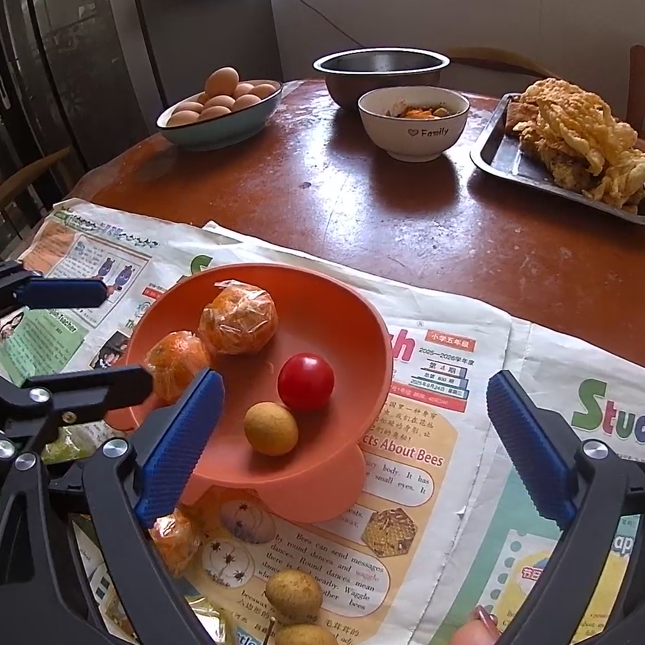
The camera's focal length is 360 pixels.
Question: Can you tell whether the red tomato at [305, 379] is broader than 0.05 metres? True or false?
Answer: False

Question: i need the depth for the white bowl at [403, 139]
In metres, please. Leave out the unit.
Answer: 0.32

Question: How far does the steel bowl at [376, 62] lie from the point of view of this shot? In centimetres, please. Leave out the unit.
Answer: 48

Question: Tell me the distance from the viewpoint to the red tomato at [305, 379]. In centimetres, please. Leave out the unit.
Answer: 17

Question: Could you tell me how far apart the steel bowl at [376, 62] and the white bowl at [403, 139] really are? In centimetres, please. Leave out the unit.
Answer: 26

